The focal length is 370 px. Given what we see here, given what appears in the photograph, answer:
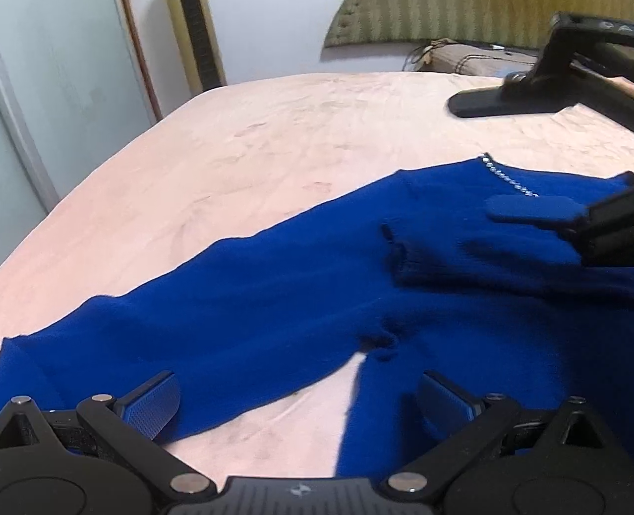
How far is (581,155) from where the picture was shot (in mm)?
292

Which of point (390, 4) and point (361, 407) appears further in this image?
point (390, 4)

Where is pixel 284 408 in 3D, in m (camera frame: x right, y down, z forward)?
(-0.013, 0.060, 0.136)

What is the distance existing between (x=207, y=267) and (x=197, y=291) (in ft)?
0.07

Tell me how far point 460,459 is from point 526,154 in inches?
12.63

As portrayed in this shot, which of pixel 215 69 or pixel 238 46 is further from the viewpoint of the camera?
pixel 238 46

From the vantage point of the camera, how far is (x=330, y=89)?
0.52 meters

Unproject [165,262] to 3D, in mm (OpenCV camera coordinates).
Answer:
(-97, 2, 222)

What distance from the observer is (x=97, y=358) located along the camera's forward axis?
0.562 feet

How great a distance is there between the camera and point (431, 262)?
0.631 feet

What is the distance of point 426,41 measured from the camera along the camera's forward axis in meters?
1.21

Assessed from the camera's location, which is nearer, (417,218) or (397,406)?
(397,406)

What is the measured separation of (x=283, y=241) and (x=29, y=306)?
0.20 meters

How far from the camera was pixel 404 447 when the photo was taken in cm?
12.2

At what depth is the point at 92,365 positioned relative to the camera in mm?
167

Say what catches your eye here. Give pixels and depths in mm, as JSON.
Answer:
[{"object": "gold tower fan", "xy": [192, 20], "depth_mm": 961}, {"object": "frosted sliding door", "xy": [31, 79], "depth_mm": 645}, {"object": "pillow", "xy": [477, 62], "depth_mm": 887}, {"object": "rhinestone neckline", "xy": [505, 178], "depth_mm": 258}, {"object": "olive headboard", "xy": [477, 0], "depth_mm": 1086}, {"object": "pink bedspread", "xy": [254, 153], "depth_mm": 344}]

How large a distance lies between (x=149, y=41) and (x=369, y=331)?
1.58 metres

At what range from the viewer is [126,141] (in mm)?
1148
